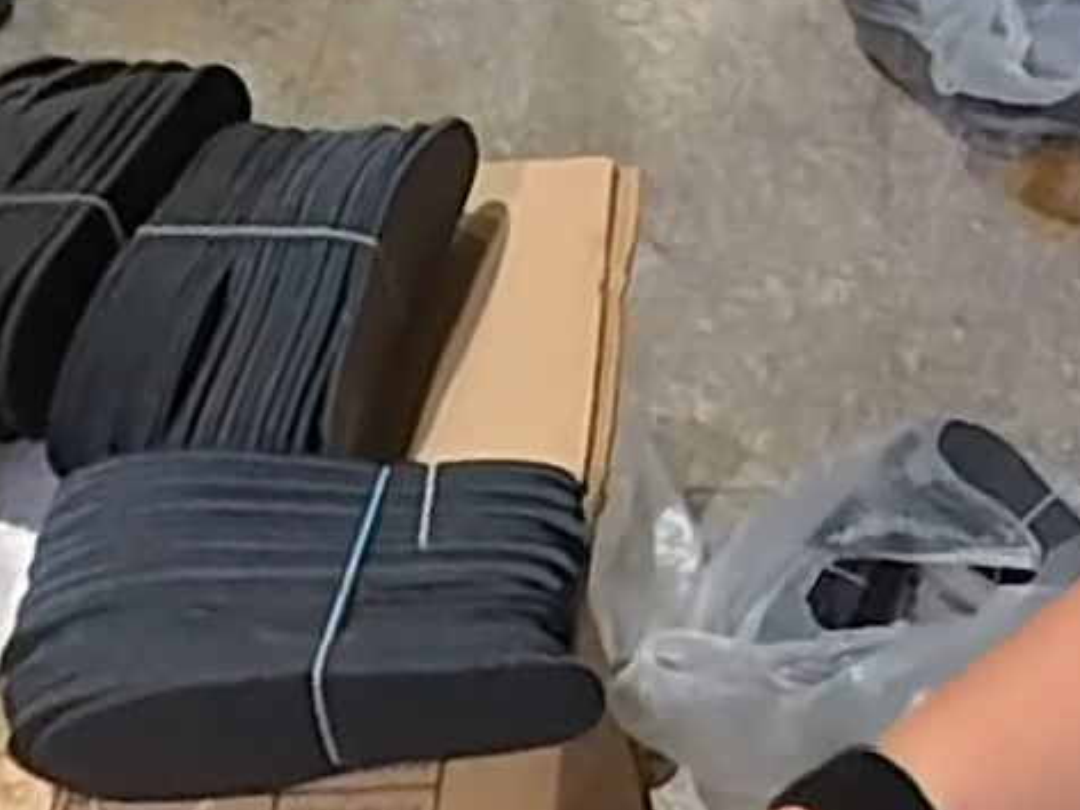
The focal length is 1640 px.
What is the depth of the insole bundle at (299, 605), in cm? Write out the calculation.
Endpoints: (7, 643), (585, 593)
Actual span: about 20.3 cm
Span in the image = sqrt((585 - 7)^2 + (643 - 593)^2) = 580 px
Distance from the camera = focal length * actual span / span in the image = 1640 * 20.3 / 580 = 57.4 cm
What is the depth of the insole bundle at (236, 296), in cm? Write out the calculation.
Endpoints: (57, 472), (472, 131)
Actual span: about 22.6 cm
Span in the image = sqrt((472 - 57)^2 + (472 - 131)^2) = 537 px
Distance from the camera = focal length * actual span / span in the image = 1640 * 22.6 / 537 = 69.0 cm
